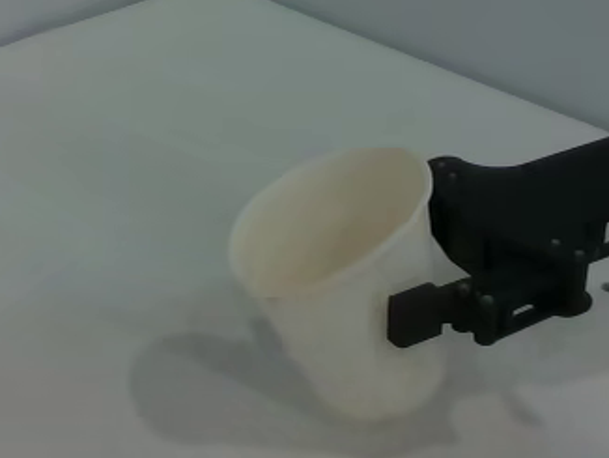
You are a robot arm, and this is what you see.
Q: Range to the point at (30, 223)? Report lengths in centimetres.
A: 53.4 centimetres.
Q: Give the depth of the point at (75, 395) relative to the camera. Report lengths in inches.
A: 17.0 inches.
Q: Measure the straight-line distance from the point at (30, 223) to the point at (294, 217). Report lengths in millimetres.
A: 151 millimetres.
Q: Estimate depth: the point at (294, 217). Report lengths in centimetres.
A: 45.2 centimetres.
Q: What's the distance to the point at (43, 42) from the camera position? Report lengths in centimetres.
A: 74.6 centimetres.
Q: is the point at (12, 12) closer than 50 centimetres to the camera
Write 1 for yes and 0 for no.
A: 0
